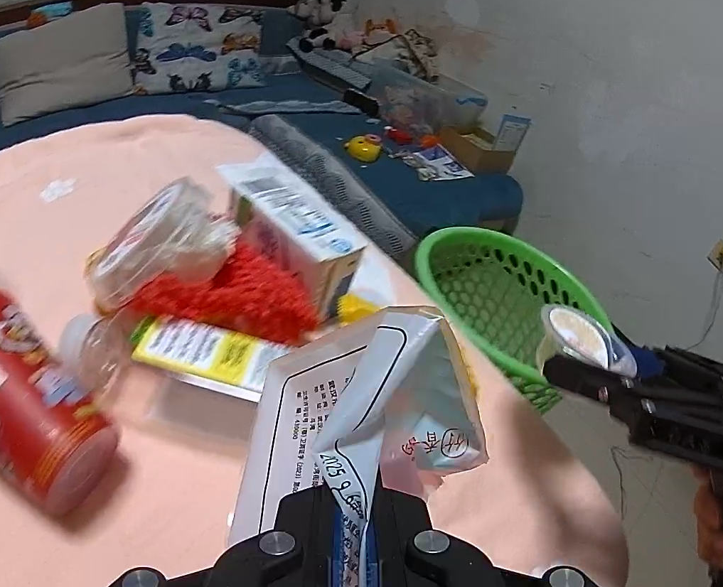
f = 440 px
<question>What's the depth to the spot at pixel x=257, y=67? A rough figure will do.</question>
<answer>182 cm</answer>
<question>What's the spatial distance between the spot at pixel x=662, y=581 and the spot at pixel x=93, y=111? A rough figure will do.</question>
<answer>248 cm</answer>
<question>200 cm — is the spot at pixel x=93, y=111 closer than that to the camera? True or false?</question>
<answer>True</answer>
